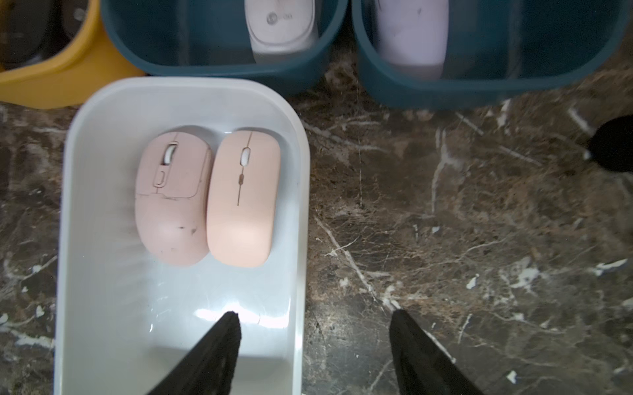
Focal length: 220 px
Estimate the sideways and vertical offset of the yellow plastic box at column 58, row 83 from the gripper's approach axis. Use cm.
The alignment correction needed for the yellow plastic box at column 58, row 83 in the gripper's own frame is 19.6 cm to the left and 8.4 cm up.
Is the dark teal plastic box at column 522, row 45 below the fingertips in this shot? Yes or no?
No.
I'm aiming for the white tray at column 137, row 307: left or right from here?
Should be left.
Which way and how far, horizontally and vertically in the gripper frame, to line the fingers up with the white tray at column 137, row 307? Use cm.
To center the white tray at column 137, row 307 on the tool axis, the gripper moves 16.0 cm to the left and 8.4 cm down.
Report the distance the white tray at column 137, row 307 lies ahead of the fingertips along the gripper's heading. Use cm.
7.2 cm in the pointing direction.
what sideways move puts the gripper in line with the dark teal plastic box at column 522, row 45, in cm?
For the dark teal plastic box at column 522, row 45: 17.4 cm to the right.
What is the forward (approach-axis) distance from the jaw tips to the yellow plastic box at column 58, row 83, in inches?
4.8 in in the pointing direction.
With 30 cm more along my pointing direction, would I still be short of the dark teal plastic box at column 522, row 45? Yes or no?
no
